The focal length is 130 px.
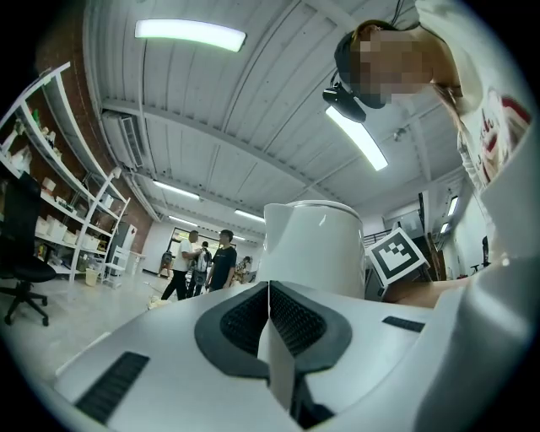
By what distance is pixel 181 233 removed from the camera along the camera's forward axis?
17.139 ft

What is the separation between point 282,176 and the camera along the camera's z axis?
2588 mm

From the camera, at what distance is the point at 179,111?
1405 mm

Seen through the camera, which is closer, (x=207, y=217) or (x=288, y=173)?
(x=288, y=173)

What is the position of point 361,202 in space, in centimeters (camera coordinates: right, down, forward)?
(241.0, -34.6, 296.2)

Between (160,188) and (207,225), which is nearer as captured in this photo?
(160,188)

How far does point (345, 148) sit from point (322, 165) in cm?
51.0

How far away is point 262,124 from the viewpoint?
1.65 m

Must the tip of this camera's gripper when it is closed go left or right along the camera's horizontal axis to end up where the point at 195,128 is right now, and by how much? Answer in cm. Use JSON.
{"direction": "left", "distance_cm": 113.5}

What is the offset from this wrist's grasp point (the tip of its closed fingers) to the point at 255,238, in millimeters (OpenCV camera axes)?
(-723, 983, 5671)

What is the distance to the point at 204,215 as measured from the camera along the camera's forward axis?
15.808 feet

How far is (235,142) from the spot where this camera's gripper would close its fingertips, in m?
2.19

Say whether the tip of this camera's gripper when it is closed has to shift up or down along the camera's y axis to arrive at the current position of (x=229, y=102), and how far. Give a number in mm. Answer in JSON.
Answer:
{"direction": "up", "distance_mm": 1615}

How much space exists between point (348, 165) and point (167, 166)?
399.0 cm

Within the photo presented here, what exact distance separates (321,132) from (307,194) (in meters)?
1.55

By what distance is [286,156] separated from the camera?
212.2 cm

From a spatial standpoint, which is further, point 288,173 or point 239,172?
point 239,172

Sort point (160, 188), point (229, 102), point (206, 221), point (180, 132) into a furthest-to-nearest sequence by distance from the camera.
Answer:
point (206, 221)
point (160, 188)
point (180, 132)
point (229, 102)

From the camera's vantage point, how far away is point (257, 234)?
5744 mm

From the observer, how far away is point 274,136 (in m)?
1.81

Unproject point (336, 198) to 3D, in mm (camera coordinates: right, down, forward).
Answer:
(1596, -421, 2894)

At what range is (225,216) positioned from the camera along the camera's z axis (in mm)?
4618

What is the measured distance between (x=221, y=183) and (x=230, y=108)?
1818 millimetres

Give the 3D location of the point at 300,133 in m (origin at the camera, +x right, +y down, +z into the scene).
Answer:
(0.454, -1.248, 1.708)

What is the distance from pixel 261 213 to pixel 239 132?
8.767ft

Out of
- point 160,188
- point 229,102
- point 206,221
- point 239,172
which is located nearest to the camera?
point 229,102

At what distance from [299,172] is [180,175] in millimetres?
2863
